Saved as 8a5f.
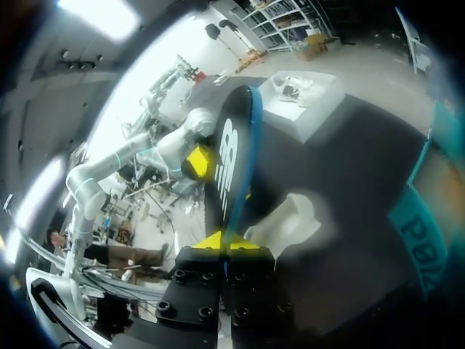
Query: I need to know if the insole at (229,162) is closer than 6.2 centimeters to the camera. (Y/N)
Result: N
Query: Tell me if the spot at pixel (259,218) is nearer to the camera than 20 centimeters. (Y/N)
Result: N
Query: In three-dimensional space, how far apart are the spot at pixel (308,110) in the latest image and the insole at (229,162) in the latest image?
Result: 42.4 centimeters
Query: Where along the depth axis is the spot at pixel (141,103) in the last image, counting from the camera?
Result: 299.7 centimeters
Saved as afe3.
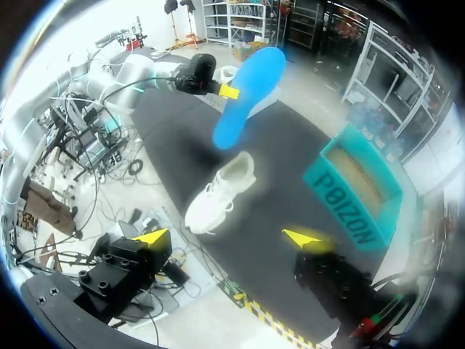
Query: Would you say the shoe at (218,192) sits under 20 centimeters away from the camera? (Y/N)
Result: N
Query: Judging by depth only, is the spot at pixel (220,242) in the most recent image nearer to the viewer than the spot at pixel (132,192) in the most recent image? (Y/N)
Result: Y
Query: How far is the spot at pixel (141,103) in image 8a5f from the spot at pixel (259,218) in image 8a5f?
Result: 386.3 centimeters
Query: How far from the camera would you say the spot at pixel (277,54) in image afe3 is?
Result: 20.6 centimeters
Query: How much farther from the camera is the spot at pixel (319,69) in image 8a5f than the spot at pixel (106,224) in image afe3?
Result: 59.6 centimeters
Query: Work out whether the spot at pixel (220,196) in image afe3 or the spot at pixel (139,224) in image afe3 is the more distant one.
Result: The spot at pixel (139,224) in image afe3
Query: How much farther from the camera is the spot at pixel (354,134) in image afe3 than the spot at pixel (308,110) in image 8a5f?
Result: 6.8 centimeters
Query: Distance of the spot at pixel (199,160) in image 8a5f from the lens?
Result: 20.3 centimeters
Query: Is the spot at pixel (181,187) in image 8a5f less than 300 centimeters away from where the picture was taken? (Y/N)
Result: Y
